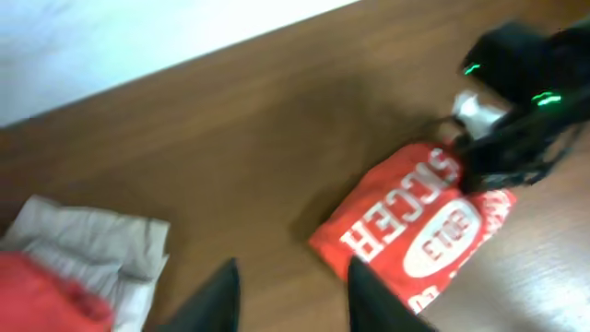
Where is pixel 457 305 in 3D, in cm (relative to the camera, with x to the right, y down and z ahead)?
(23.2, 20.0, 42.6)

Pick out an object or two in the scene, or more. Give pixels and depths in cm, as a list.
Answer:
- shirt (415, 234): 40.6 cm
- pale cloth (93, 243): 45.0 cm

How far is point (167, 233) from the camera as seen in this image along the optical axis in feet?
1.534

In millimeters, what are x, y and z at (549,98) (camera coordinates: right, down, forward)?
(236, -63, 275)

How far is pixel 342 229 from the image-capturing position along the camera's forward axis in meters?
0.415

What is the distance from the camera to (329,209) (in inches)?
18.51

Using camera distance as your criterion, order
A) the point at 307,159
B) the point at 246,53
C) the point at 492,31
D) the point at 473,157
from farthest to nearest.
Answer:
the point at 246,53
the point at 307,159
the point at 473,157
the point at 492,31

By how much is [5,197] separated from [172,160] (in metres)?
0.285

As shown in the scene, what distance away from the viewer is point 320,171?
1.601ft

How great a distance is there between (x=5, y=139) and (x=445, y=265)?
749 millimetres

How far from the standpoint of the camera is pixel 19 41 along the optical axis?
0.411m

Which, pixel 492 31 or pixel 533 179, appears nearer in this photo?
pixel 492 31

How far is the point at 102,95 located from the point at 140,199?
0.712ft

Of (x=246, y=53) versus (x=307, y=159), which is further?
(x=246, y=53)

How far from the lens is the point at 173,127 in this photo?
0.519 m

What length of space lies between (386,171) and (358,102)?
0.461 feet

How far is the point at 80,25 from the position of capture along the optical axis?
420 millimetres

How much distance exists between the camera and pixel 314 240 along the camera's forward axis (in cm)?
41.9
